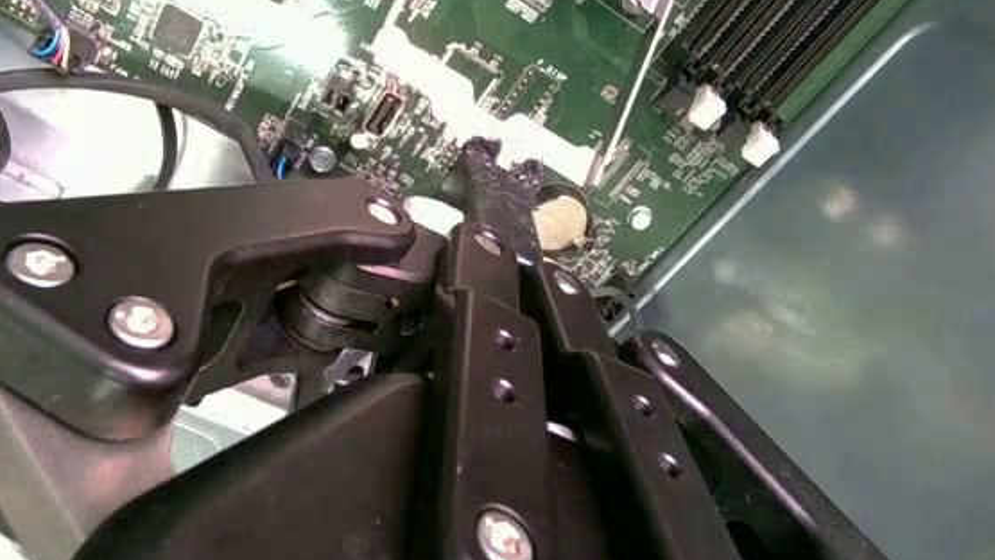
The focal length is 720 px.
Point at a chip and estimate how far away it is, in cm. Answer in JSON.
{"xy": [174, 31], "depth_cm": 19.2}
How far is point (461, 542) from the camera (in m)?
0.061
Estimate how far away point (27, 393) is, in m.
0.068
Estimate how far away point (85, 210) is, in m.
0.081
